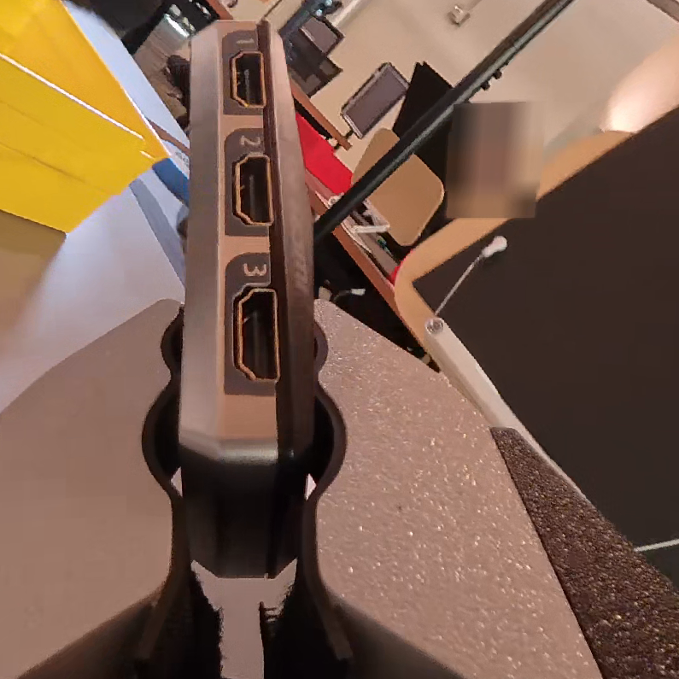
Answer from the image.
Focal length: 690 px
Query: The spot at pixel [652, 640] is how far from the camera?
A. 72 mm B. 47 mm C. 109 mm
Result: A
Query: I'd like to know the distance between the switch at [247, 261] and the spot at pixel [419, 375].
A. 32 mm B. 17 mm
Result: A
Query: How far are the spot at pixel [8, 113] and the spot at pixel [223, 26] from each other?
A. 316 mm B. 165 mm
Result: A
